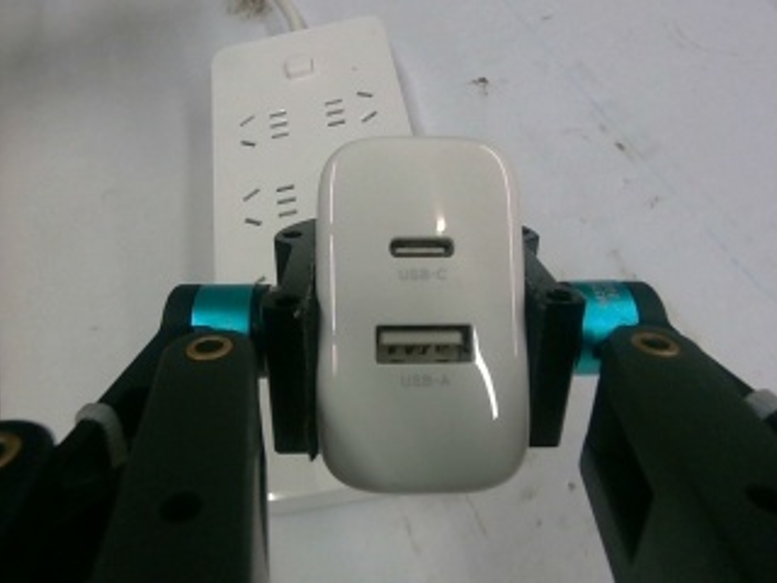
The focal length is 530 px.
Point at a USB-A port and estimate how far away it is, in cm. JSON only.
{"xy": [411, 346], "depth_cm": 8.6}
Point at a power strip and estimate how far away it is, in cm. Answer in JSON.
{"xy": [307, 91], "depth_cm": 24.0}
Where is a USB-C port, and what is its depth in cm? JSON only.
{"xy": [406, 246], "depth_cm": 9.1}
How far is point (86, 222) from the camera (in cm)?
26.4
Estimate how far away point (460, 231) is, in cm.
9.1
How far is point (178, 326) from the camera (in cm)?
8.9
